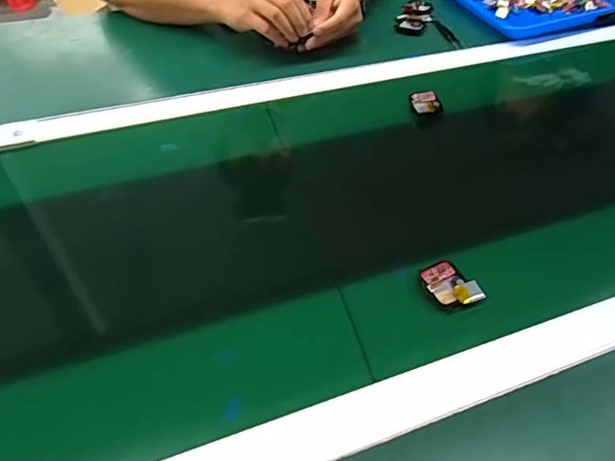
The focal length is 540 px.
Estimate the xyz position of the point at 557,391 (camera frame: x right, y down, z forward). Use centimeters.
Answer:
(18.5, 11.9, 38.7)

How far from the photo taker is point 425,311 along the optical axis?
1.485ft

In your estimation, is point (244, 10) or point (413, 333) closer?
point (413, 333)

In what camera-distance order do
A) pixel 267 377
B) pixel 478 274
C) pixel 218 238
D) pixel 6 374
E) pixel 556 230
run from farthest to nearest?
1. pixel 218 238
2. pixel 6 374
3. pixel 478 274
4. pixel 556 230
5. pixel 267 377

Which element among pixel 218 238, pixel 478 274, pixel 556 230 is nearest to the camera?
pixel 556 230

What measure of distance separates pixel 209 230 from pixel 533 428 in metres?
0.858

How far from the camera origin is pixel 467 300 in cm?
44.5

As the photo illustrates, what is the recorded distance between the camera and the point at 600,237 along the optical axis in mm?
619

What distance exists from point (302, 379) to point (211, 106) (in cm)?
40.5

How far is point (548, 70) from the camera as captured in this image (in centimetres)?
118.9

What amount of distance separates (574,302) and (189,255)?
739 mm

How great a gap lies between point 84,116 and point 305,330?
1.304ft

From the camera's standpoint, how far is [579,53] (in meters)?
1.100

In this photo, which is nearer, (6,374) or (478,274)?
(478,274)

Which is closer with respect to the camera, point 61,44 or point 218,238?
point 61,44

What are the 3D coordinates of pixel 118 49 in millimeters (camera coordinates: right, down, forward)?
(-269, -265, 802)

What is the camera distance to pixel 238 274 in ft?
3.827

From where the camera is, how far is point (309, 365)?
437 millimetres

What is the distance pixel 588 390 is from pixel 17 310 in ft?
2.539

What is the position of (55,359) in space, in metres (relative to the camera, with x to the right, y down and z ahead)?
(-0.369, 0.188, 0.898)

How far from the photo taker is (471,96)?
142.5 cm

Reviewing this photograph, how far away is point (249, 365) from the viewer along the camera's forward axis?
0.442m

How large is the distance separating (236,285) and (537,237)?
66.0 cm
